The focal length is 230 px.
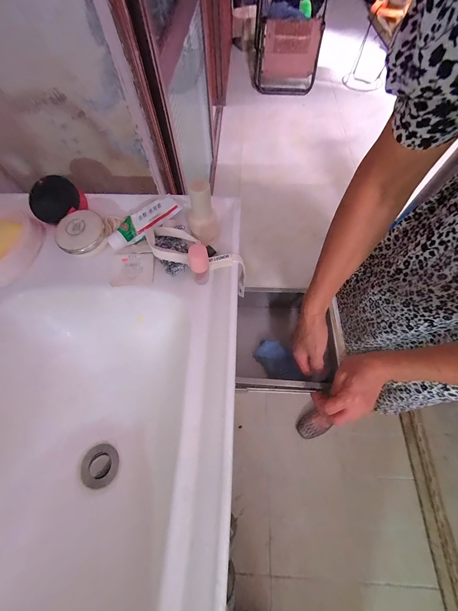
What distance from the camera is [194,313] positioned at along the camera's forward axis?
0.317 metres

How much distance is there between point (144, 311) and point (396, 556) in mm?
1175

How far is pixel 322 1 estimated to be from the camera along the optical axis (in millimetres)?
1504

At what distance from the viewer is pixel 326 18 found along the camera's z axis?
5.021ft

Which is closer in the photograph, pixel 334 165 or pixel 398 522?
pixel 398 522

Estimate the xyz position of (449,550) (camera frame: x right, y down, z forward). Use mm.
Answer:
(685, 763, 717)

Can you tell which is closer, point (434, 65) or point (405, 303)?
point (434, 65)

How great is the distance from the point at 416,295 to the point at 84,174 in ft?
2.156

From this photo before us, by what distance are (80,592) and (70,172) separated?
0.616m

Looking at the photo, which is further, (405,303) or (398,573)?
(398,573)

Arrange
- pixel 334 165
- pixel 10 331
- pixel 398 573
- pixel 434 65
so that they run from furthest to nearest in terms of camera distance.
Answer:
pixel 334 165 → pixel 398 573 → pixel 10 331 → pixel 434 65

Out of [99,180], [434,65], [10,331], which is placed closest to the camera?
[434,65]

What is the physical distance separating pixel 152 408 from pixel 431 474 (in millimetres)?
997

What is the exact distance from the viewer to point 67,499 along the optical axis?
0.332 meters

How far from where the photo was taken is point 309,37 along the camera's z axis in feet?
5.009

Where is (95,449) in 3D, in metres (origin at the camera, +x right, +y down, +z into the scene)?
(-0.212, 0.228, 0.367)

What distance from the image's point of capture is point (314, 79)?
5.472ft

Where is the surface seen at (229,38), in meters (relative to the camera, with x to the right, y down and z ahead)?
(0.001, -1.968, 1.701)

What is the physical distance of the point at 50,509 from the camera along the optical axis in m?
0.323

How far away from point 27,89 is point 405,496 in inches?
57.11

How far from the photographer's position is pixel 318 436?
91.5 centimetres

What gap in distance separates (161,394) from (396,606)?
1.255 metres

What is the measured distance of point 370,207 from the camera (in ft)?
1.013
